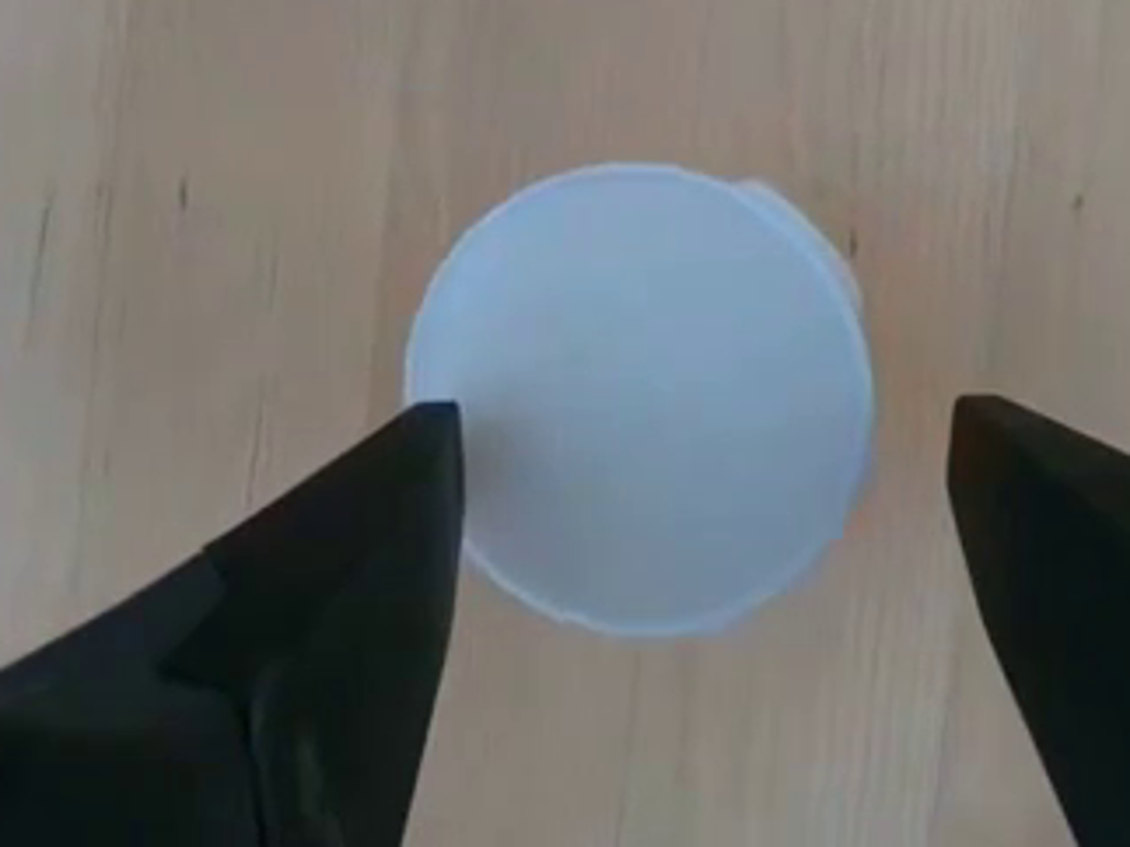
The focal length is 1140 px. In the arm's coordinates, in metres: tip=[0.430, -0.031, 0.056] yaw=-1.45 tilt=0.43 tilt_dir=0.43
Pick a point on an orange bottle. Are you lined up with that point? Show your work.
Orange bottle: pixel (645, 400)
Going straight down, the gripper lands at: (729, 463)
Error right in the image ~ -0.007 m
Error up in the image ~ 0.006 m
Image right, in the arm's axes = (cos(yaw), sin(yaw)) = (cos(-1.45), sin(-1.45)) = (0.121, -0.993)
Image up, in the arm's axes = (-sin(yaw), cos(yaw)) = (0.993, 0.121)
Move = error right * image right + error up * image up = -0.007 * (0.121, -0.993) + 0.006 * (0.993, 0.121) = (0.005, 0.008) m
Goal = tip + move = (0.430, -0.031) + (0.005, 0.008) = (0.435, -0.023) m
Distance to move = sqrt(0.005**2 + 0.008**2) = 0.009 m
Lined up (within 0.02 m)? 0.009 < 0.02, so yes
